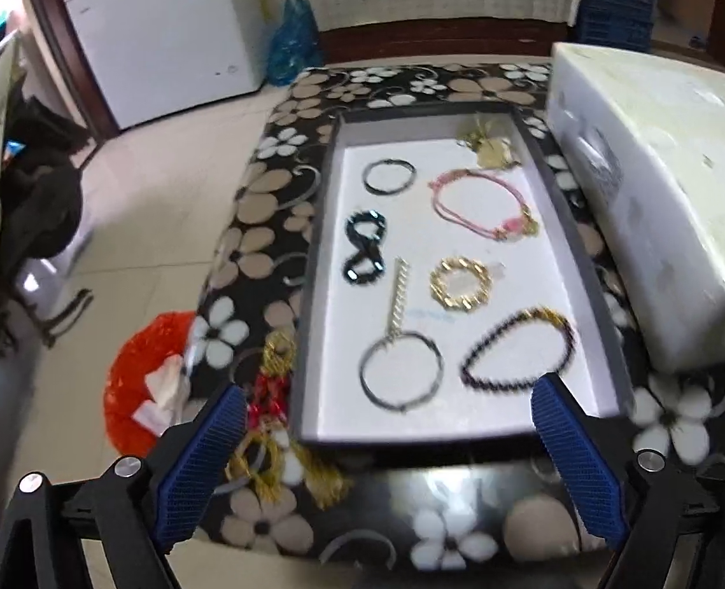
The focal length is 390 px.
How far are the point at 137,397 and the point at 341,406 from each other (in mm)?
411

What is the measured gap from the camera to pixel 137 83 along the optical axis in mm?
1375

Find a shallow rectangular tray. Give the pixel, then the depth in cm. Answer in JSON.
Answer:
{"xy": [307, 303], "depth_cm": 22.2}

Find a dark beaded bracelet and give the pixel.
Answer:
(519, 357)

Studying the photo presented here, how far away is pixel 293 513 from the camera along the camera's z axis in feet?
0.61

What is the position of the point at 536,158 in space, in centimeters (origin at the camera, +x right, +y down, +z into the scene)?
(13.5, -10.7, 27.1)

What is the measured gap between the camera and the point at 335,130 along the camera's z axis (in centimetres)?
33.0

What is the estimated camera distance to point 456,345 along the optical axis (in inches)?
8.89

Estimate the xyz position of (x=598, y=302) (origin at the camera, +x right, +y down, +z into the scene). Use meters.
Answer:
(0.132, 0.006, 0.192)

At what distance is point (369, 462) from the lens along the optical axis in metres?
0.20

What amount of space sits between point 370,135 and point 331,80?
191 mm

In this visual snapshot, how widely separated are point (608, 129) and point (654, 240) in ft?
0.30

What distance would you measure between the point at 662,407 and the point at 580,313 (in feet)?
0.27

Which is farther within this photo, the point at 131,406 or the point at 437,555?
the point at 131,406

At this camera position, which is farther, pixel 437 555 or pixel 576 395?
pixel 576 395

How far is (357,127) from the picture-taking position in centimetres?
34.6

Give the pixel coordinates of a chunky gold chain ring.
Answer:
[460,284]

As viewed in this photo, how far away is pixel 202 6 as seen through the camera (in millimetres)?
1119

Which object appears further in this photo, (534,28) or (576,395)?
(534,28)

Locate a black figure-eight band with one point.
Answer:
[363, 246]

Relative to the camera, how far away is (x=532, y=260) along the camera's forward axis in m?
0.25

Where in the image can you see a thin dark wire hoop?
(401, 367)

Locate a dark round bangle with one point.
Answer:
(389, 176)
